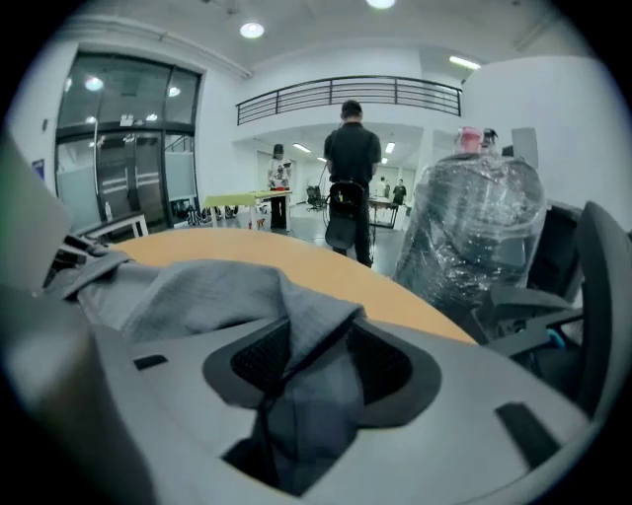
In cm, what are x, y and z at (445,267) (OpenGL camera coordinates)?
(48.3, -8.1, -46.0)

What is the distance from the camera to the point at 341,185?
106.0 cm

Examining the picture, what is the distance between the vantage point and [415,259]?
0.682 m

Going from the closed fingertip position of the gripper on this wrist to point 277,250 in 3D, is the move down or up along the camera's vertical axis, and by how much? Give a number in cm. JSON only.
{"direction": "up", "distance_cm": 4.6}

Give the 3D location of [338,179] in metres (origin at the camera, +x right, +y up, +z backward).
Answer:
(0.157, 0.529, -1.102)

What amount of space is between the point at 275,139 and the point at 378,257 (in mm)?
4766

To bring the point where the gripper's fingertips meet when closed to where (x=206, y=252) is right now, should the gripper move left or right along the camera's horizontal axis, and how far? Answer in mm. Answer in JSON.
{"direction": "left", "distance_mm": 207}

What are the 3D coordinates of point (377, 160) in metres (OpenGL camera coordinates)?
(0.445, 0.645, -0.980)

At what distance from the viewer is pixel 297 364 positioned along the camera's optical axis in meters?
0.077

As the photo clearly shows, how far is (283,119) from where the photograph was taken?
312.7cm

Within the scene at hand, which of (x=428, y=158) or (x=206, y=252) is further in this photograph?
(x=428, y=158)

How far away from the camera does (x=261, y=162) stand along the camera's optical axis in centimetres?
525.8

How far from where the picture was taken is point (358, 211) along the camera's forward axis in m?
1.100

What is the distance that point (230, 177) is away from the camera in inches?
163.27

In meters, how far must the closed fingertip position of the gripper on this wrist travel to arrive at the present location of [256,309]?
0.076

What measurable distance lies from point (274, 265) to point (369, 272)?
0.478 ft

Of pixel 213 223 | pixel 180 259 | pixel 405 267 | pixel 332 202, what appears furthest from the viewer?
pixel 213 223

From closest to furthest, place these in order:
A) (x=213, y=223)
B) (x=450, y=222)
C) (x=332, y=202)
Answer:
(x=450, y=222), (x=332, y=202), (x=213, y=223)

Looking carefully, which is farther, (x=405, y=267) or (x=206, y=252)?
(x=405, y=267)

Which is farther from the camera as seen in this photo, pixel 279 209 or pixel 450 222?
pixel 279 209

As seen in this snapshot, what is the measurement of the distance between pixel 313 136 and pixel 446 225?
463.1cm

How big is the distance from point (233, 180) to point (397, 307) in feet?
18.162

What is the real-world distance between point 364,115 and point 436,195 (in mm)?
3299

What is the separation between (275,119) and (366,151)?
3.847 m

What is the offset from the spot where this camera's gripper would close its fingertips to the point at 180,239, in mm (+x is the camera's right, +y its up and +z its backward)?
(-353, 72, -200)

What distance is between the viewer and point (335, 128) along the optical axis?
10.244 feet

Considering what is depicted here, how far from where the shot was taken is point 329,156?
1.058 m
